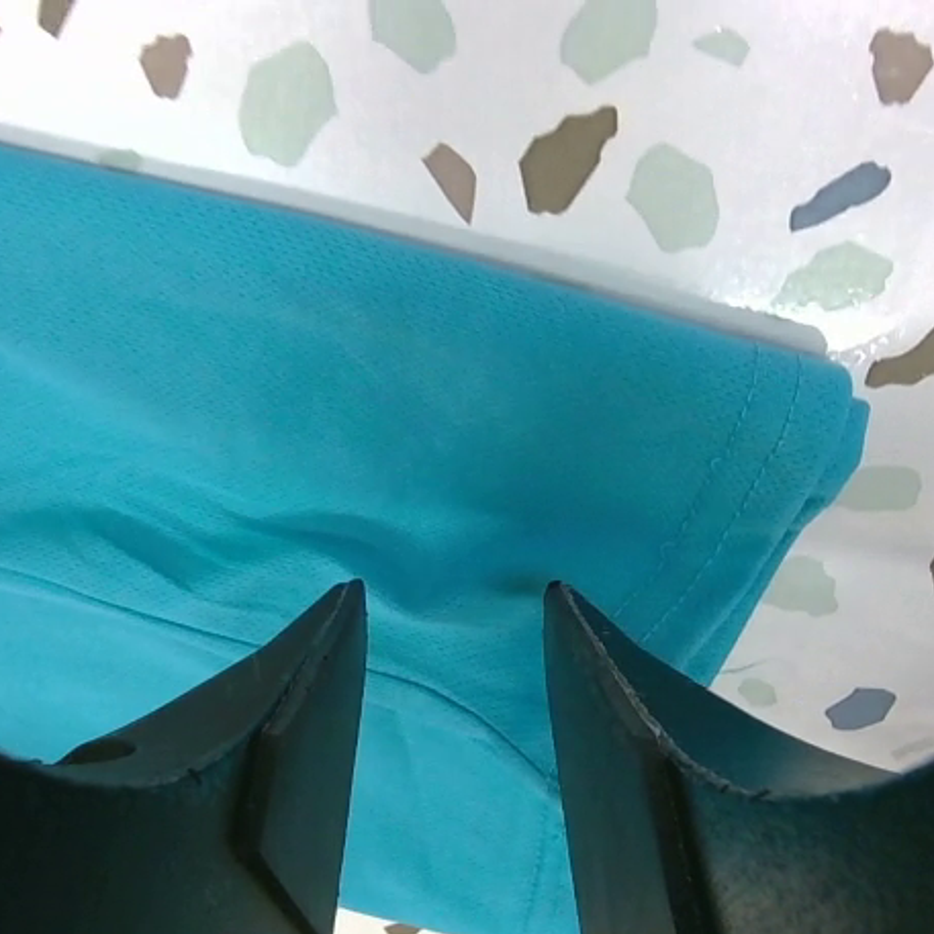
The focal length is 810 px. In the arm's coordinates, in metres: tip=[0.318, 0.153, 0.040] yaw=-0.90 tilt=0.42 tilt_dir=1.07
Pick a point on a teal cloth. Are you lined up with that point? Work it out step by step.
Teal cloth: pixel (109, 413)
Spot straight below the gripper: (471, 537)
Offset right in the image ~ -0.077 m
Offset up in the image ~ 0.023 m
Image right, in the arm's axes = (cos(yaw), sin(yaw)) = (cos(-0.90), sin(-0.90)) = (0.622, -0.783)
Image up, in the arm's axes = (-sin(yaw), cos(yaw)) = (0.783, 0.622)
Move = offset right * image right + offset up * image up = -0.077 * (0.622, -0.783) + 0.023 * (0.783, 0.622) = (-0.030, 0.075) m
Goal = tip + move = (0.318, 0.153) + (-0.030, 0.075) = (0.288, 0.228) m
Distance to move = sqrt((-0.030)**2 + 0.075**2) = 0.081 m
Lined up (within 0.02 m)? 0.081 >= 0.02, so no
